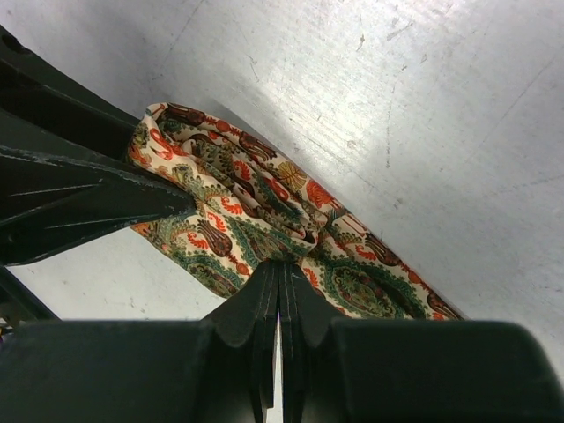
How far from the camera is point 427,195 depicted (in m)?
0.14

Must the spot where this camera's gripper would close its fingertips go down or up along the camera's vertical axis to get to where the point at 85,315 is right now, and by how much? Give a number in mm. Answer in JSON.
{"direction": "down", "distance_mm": 78}

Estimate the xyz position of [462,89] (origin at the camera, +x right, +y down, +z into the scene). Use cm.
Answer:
(6.2, -4.1, 11.7)

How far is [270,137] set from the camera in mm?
158

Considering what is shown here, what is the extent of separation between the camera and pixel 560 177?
0.376ft

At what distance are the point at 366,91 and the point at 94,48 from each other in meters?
0.15

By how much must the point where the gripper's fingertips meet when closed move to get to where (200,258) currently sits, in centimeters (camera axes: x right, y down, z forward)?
(-3.4, 0.3, 1.0)

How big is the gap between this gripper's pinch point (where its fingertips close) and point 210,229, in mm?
29

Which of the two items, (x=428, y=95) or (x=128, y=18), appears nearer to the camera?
(x=428, y=95)

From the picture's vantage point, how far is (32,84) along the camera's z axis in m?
0.12

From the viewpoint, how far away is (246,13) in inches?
5.54

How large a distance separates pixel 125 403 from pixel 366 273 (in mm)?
139

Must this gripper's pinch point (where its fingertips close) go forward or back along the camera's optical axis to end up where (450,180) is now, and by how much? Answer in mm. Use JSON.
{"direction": "back", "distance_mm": 19}

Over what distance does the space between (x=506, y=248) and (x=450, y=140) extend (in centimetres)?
4.7

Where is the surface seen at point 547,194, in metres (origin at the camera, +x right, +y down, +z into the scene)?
(0.092, -0.006, 0.118)

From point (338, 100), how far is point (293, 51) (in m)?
0.03

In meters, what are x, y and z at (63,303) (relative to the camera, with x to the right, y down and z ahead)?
(-0.209, 0.090, 0.331)

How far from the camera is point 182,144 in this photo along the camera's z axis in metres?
0.14

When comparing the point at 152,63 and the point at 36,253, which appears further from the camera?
the point at 152,63

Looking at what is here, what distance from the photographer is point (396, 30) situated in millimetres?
119

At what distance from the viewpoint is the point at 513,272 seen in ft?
0.44

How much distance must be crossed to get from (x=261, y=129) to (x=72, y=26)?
124 millimetres

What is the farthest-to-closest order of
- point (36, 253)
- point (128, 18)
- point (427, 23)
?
point (128, 18) → point (36, 253) → point (427, 23)

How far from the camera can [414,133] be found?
130mm

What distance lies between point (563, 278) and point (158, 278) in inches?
8.77

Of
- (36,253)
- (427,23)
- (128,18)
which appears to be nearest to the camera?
(427,23)

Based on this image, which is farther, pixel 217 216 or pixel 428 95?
pixel 217 216
